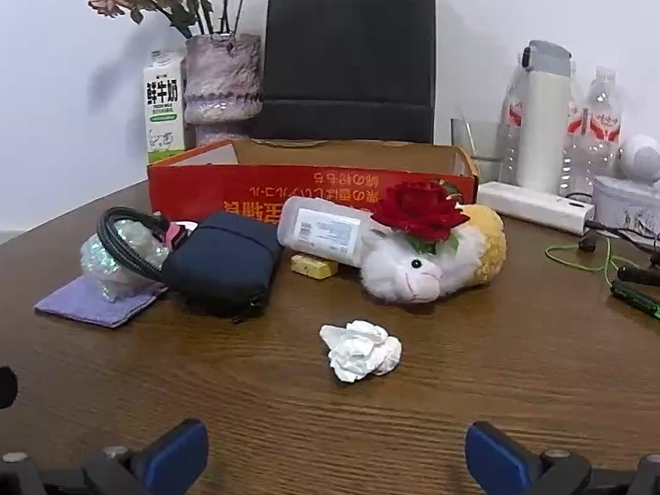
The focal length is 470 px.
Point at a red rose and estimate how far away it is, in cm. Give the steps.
Pixel: (419, 208)
Edge pixels: (385, 193), (460, 224)
Span in the image = √((460 - 385)² + (224 - 193)²) = 81 px
True span ≈ 5.3 cm
Depth = focal length × true span / span in the image = 470 × 5.3 / 81 = 30.8 cm
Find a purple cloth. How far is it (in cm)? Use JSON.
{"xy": [79, 301], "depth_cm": 31.2}
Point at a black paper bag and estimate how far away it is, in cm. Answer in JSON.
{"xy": [349, 47], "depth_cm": 58.2}
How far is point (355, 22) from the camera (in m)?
0.564
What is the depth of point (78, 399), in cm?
22.0
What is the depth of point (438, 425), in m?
0.211
